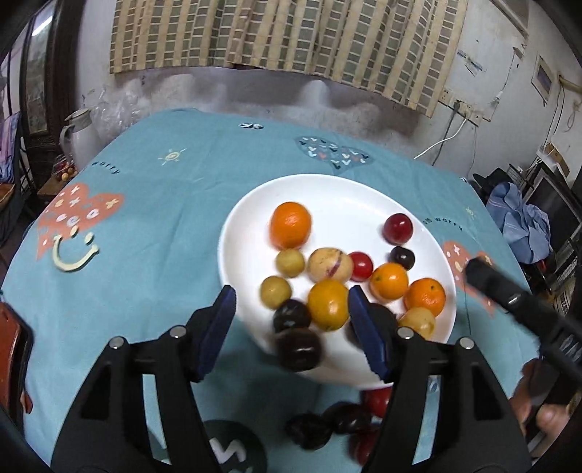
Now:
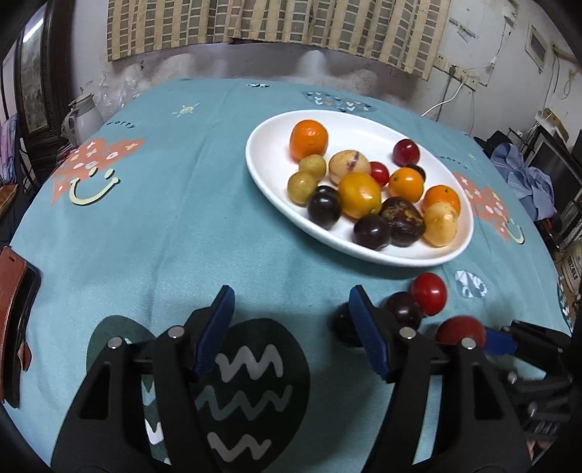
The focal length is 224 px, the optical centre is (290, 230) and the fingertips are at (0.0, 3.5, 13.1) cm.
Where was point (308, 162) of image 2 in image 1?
[285, 258]
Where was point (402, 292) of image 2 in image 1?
[356, 404]
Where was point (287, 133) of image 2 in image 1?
[269, 212]
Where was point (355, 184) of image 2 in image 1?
[329, 299]
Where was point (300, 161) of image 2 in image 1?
[279, 252]
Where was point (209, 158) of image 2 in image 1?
[185, 236]
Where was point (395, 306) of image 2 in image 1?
[346, 419]
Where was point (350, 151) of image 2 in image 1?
[333, 253]
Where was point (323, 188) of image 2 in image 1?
[290, 306]
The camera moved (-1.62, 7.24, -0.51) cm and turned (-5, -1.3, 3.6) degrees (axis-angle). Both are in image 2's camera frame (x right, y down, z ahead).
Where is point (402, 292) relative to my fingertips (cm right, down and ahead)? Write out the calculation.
Match in image 1: (356, 404)
Lens distortion: too large to triangulate
Depth ≈ 13.7 cm
Right of the camera ≈ 7.7 cm
Down from the camera ≈ 4.3 cm
Offset = (right, down, depth) − fingertips = (7.7, 4.3, 13.7) − (0.0, 3.5, 13.1) = (7.7, 0.8, 0.6) cm
Between the fingers? no
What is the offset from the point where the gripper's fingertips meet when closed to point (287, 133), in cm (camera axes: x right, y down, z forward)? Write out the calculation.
Match in image 1: (269, 212)
Lens distortion: too large to triangulate
Depth ≈ 25.3 cm
Right of the camera ≈ -0.4 cm
Down from the camera ≈ -11.8 cm
Offset = (right, down, depth) − fingertips = (-0.4, -11.8, 25.3) − (0.0, 3.5, 13.1) = (-0.4, -15.3, 12.2) cm
Between the fingers? no
